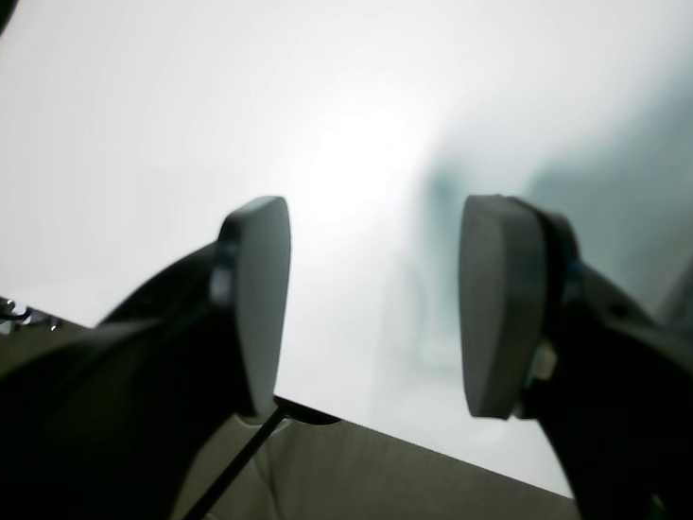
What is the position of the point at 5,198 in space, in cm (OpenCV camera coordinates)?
(-16.7, -3.1, 26.9)

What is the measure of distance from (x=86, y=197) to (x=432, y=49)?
0.175m

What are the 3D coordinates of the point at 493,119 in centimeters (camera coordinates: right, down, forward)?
(5.6, -5.4, 19.1)

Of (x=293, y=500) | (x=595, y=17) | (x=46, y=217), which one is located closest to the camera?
(x=595, y=17)

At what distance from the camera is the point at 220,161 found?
231 millimetres

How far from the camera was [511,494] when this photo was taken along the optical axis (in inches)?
37.25

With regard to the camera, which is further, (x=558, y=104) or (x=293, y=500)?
(x=293, y=500)

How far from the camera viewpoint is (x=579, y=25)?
0.174 metres

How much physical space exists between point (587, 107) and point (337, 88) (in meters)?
0.097

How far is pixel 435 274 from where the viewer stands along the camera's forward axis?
21.5 centimetres

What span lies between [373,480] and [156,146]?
937 mm

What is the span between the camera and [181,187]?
0.240 m

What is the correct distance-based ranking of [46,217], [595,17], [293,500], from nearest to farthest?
[595,17] < [46,217] < [293,500]

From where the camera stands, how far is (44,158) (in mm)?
257

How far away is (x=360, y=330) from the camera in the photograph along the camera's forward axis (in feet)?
0.762

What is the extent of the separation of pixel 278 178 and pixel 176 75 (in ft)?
0.204

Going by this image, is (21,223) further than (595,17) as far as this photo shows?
Yes

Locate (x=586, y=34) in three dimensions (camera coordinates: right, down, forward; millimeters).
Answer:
(86, -80, 174)

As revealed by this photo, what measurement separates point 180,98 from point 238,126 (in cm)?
2.9

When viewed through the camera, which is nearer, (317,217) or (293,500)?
(317,217)

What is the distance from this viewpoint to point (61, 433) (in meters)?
0.062

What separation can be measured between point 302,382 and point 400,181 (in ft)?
0.352

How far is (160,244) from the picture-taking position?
0.819 ft
